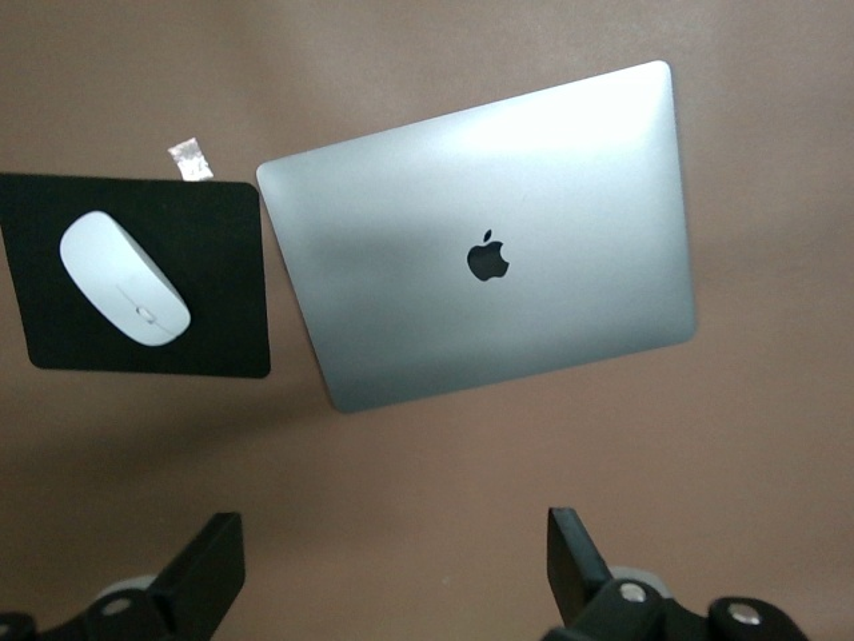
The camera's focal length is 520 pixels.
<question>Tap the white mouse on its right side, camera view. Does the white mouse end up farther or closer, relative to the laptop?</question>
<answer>farther</answer>
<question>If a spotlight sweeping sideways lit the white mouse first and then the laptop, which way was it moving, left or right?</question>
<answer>right</answer>
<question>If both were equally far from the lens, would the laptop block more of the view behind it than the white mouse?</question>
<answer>yes</answer>
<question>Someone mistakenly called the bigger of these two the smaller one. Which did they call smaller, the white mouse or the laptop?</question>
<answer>the laptop</answer>
